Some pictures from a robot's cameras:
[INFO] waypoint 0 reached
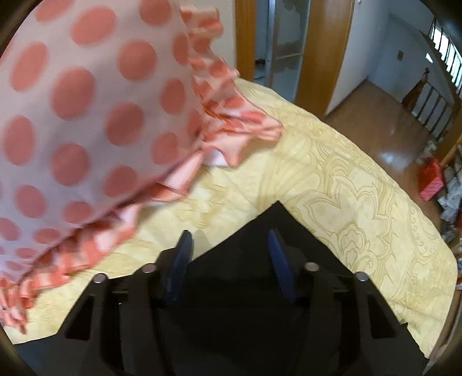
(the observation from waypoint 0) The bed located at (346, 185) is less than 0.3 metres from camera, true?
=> yes
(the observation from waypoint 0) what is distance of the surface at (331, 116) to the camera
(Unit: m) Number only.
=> 1.423
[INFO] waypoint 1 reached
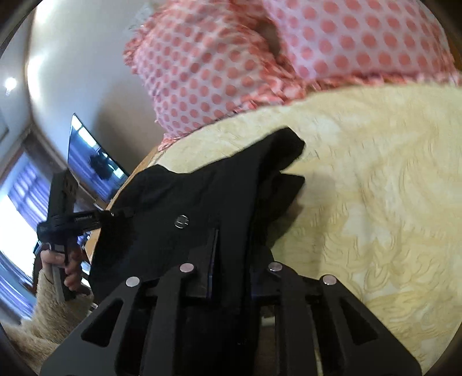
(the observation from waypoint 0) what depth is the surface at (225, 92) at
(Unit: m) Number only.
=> 0.182
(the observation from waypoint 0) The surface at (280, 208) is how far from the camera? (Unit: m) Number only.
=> 0.129
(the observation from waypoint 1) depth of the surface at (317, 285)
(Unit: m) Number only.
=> 0.067
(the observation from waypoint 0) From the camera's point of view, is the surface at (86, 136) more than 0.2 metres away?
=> no
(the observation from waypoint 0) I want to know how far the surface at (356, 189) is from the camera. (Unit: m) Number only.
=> 0.138
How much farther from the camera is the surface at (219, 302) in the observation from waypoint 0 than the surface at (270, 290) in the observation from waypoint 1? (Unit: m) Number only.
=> 0.031
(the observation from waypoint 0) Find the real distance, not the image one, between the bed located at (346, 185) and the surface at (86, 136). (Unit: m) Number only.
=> 0.205
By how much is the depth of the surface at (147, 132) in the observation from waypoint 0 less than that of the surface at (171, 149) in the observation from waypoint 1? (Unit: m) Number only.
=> 0.419
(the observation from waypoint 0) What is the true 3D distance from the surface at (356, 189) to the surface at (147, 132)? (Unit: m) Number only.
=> 0.182
